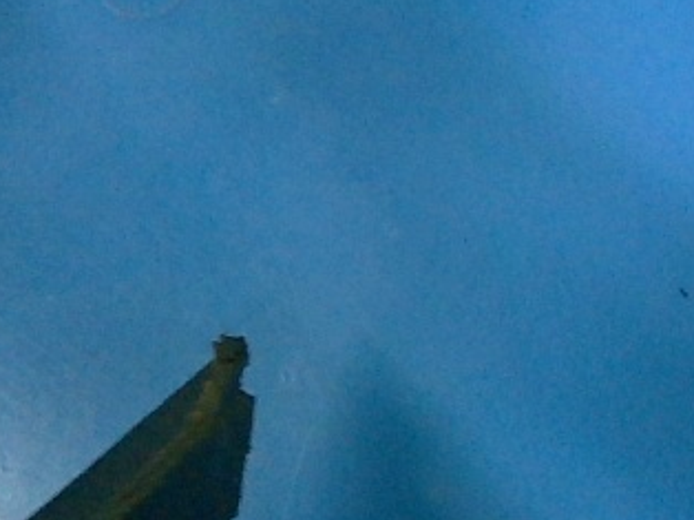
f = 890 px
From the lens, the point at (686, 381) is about 0.131 m away.
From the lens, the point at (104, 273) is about 0.136 m away.
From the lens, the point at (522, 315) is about 0.134 m away.
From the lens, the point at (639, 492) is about 0.127 m away.
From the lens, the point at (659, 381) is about 0.131 m away.
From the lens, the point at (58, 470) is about 0.129 m away.
